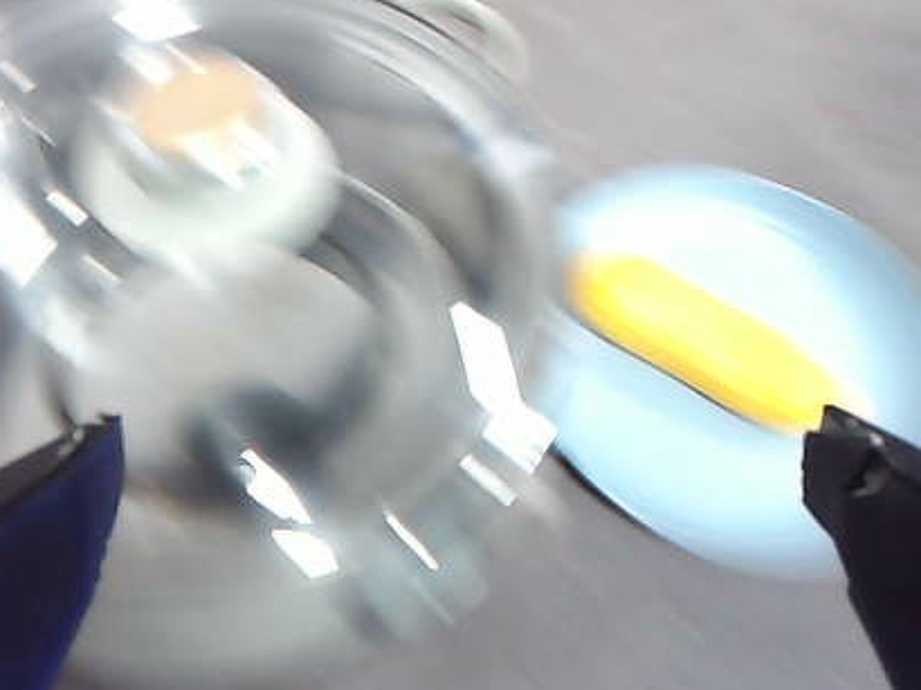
Cutting the print down the middle and keeping only the right piece, would you still have most of the plate at (x=859, y=349)?
A: yes
B: no
A: yes
Does the lid at (x=187, y=239) appear somewhere other than left of the photo's centre?
A: yes
B: no
B: no
If the goal is to get the lid at (x=187, y=239) nearer the photo's vertical midline, should I tap its right or left side?
A: right
B: left
B: left
